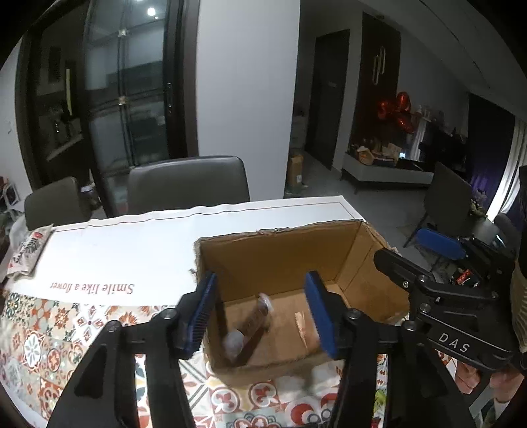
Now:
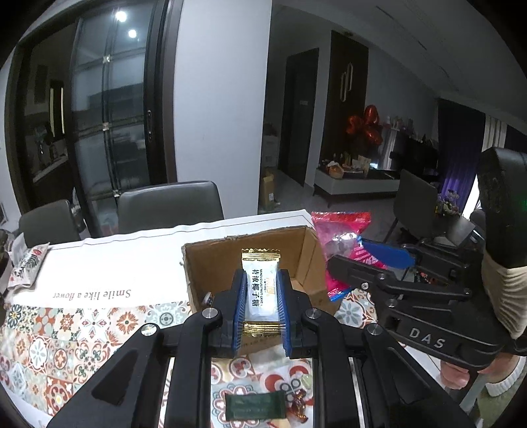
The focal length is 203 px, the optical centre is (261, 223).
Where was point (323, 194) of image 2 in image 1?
[351, 179]
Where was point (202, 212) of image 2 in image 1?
[225, 191]
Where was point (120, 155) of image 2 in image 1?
[137, 131]
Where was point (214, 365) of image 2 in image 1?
[231, 390]
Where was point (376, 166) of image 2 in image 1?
[404, 156]
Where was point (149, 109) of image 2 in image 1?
[169, 82]
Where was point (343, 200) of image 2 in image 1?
[370, 188]
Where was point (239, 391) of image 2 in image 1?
[259, 422]
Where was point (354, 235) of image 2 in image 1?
moved
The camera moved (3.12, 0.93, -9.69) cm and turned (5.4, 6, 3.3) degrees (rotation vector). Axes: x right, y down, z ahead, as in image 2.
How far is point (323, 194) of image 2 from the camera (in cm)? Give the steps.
Same point in image 1: (351, 179)
Lens distortion: too large to triangulate
Depth: about 257.7 cm
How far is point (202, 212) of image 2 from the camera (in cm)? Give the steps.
Same point in image 1: (225, 191)
Lens distortion: small
With the camera's turn undone = (225, 191) rotated by (-5.4, -6, -3.3) degrees = (202, 213)
Disparity in y = 213 - 212 = 1 px, too small to triangulate
Depth: about 66.9 cm
